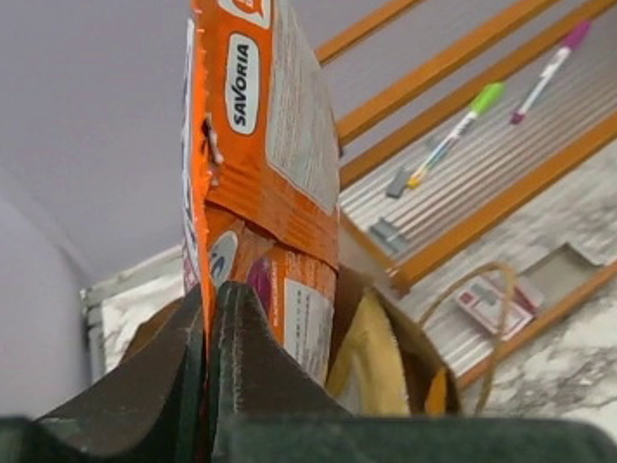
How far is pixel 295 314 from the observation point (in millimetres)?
174

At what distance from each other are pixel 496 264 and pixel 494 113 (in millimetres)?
162

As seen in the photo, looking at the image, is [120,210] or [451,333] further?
[120,210]

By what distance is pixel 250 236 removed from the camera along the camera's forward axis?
0.15m

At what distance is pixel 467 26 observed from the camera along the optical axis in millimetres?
679

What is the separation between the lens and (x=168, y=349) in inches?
3.96

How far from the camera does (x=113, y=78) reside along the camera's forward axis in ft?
2.21

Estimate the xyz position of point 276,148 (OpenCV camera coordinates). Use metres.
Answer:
(-0.008, -0.019, 0.157)

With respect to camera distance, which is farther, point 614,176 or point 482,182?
point 614,176

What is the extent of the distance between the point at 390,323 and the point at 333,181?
0.25 metres

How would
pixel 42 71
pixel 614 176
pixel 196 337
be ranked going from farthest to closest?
pixel 614 176 → pixel 42 71 → pixel 196 337

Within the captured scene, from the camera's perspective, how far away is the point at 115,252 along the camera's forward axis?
85.3cm

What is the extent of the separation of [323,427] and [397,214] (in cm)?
57.2

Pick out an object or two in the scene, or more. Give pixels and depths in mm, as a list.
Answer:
- orange packet [255, 136]: 147 mm

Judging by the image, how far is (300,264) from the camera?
0.18m

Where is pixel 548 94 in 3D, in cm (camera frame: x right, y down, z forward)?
(22.0, -12.6, 63.9)

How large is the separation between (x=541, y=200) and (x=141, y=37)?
0.46m

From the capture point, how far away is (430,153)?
62.7cm
